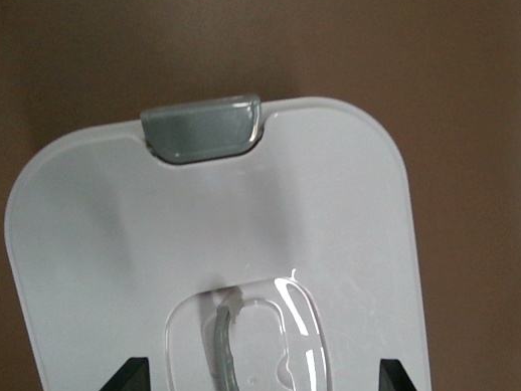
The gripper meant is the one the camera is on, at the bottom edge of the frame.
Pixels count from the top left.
In the plane at right angles to the fingers, the tool must move to align with the lid at 130,243 by 8 centimeters left and 5 centimeters up.
The approach depth from the fingertips to the lid at 130,243 is about 6 centimeters.
